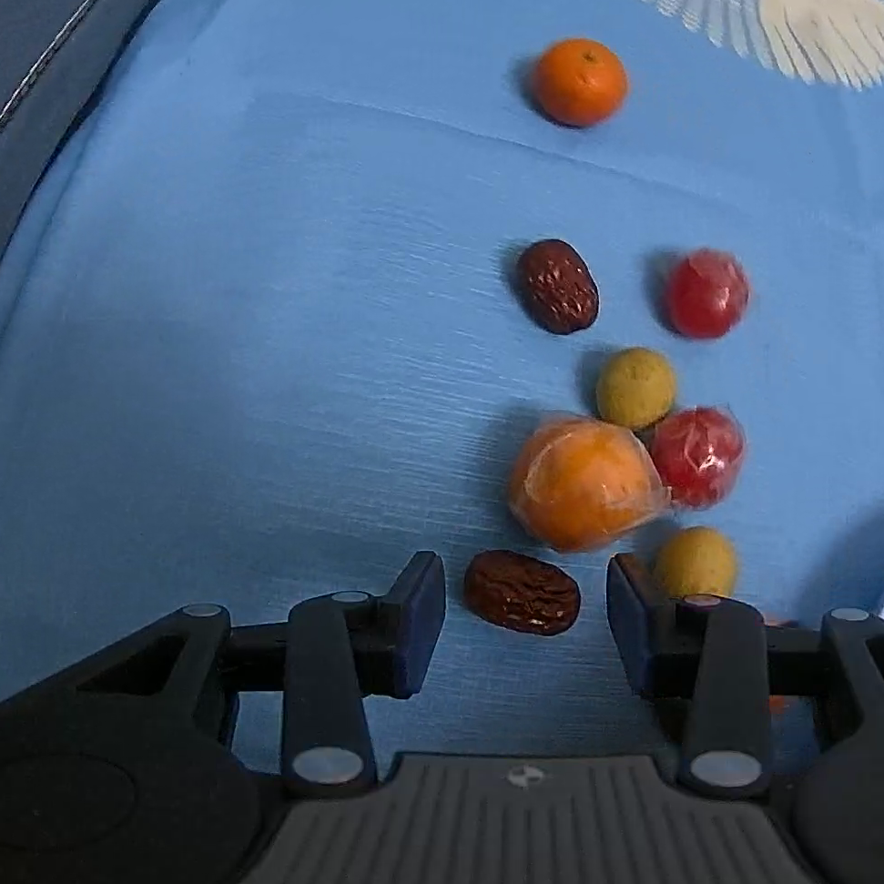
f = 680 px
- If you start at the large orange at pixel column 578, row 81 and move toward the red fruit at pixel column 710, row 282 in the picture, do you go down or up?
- Down.
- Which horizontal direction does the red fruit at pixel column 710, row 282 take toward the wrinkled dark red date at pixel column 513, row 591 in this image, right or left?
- Left.
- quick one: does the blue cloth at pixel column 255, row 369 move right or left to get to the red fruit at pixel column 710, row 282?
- Right.
